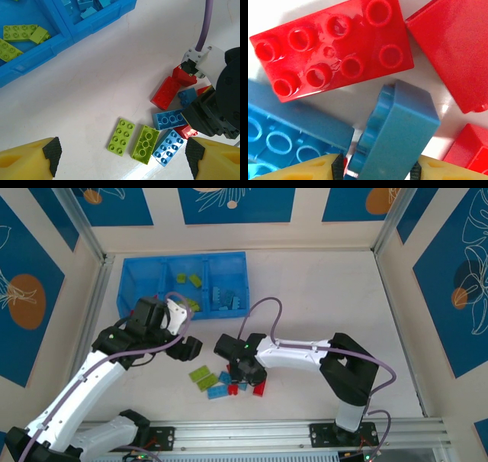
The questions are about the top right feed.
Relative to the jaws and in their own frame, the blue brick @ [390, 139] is 0.5 cm right, 2.2 cm up and 0.8 cm back.
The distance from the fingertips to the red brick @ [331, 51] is 5.7 cm.
